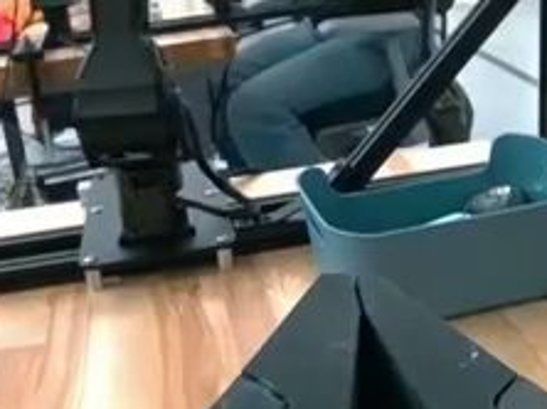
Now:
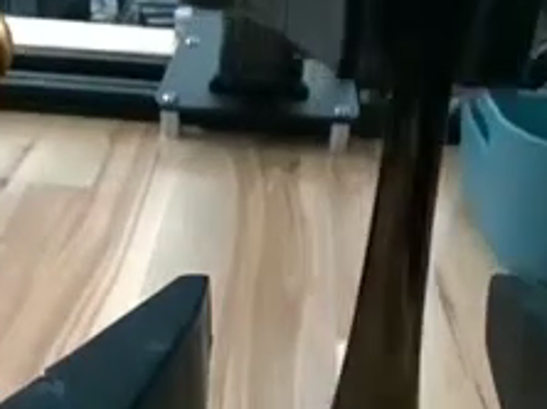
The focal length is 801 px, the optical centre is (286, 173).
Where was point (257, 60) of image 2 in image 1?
[151, 215]
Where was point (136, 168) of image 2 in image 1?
[76, 320]
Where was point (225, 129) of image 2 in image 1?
[137, 273]
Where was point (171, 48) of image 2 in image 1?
[81, 219]
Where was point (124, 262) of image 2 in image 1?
[84, 390]
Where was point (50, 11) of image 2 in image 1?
out of view
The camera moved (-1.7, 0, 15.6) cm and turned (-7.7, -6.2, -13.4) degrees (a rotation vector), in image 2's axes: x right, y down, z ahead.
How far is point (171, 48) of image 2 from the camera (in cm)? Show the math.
Match in image 1: (81, 219)
Lens distortion: small
With the camera's turn undone = (81, 219) rotated by (7.7, 6.2, 13.4) degrees = (177, 74)
Disparity in y = 74 − 48 = 26 px
Pixels from centre = 74 − 173 = -99 px
Depth = (focal length × move down − pixels from centre × move ahead) ÷ disparity = (801 × 0 − (-99) × 15.6) ÷ 26 = (0 − (-1544.4)) ÷ 26 = 1544.4 ÷ 26 = 59.4 cm
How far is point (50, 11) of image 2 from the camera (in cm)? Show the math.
Match in image 1: out of view, so can't triangulate
Estimated depth ≈ 167.0 cm
